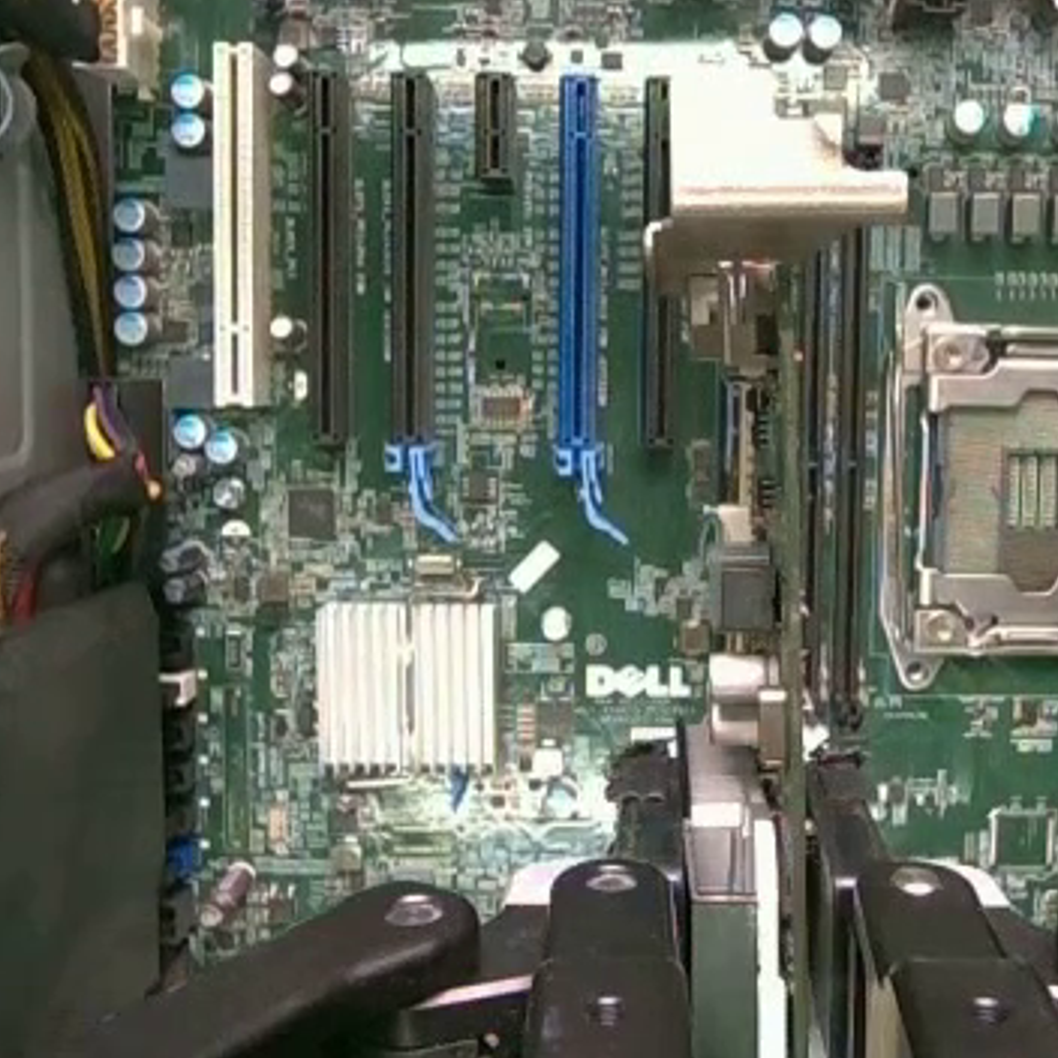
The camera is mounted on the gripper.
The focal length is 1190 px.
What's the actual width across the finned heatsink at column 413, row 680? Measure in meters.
Approximately 0.045m
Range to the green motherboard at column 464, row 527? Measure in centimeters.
Approximately 29.6cm
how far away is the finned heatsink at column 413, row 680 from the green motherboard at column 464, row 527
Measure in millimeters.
Approximately 40mm
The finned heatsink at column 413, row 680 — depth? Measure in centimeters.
Approximately 29.3cm
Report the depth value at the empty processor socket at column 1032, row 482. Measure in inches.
Approximately 11.7in
